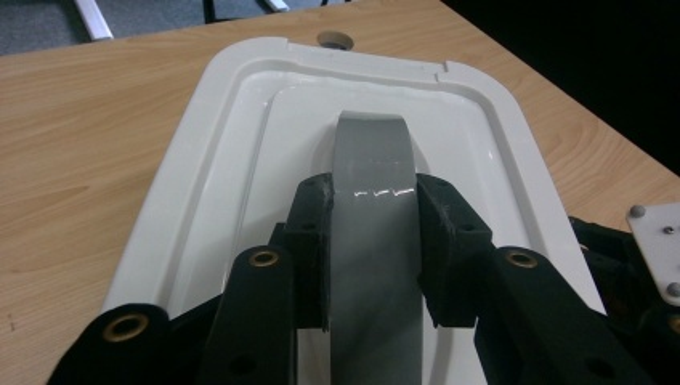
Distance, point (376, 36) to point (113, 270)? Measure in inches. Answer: 16.7 inches
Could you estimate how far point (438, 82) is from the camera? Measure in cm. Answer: 18.8 centimetres
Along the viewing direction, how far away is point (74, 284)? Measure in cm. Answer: 23.3 centimetres
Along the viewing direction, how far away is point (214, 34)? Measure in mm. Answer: 427 millimetres
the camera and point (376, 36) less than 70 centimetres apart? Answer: yes
